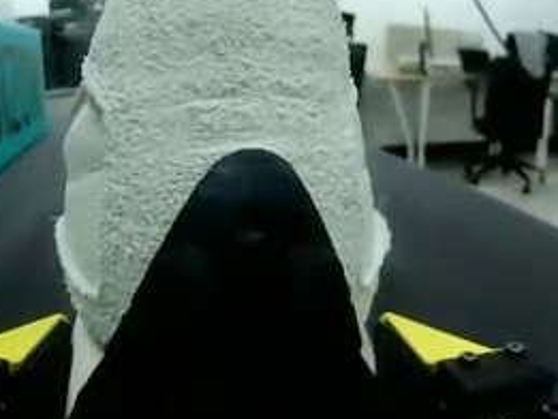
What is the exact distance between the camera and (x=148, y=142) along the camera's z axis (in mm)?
98

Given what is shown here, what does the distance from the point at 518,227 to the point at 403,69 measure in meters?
3.170

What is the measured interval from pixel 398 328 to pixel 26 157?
1.537 ft

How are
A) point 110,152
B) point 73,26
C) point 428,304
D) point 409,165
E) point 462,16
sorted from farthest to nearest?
point 462,16, point 73,26, point 409,165, point 428,304, point 110,152

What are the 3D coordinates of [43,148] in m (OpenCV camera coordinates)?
(-0.285, -0.071, 0.493)

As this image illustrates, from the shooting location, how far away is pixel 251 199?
0.301 feet

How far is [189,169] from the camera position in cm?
9.7

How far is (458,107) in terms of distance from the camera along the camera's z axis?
12.085ft

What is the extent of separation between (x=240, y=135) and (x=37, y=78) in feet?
1.925

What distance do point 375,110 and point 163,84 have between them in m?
3.542

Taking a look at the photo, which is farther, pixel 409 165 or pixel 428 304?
pixel 409 165

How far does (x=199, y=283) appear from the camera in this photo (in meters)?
0.086

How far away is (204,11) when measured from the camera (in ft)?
0.330

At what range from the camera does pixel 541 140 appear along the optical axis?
10.351 feet

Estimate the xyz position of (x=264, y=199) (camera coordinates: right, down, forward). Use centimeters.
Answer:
(-0.3, -0.2, 9.2)

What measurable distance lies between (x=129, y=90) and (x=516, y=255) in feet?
0.671

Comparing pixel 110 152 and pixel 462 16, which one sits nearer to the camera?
pixel 110 152

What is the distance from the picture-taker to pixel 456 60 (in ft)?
11.158

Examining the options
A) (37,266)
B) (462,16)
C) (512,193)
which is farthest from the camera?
(462,16)

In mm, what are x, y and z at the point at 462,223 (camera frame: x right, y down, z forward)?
(113, 10, 261)

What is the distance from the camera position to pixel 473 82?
3.218 meters

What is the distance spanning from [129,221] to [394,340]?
0.220 feet

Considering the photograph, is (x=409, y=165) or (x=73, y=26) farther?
(x=73, y=26)
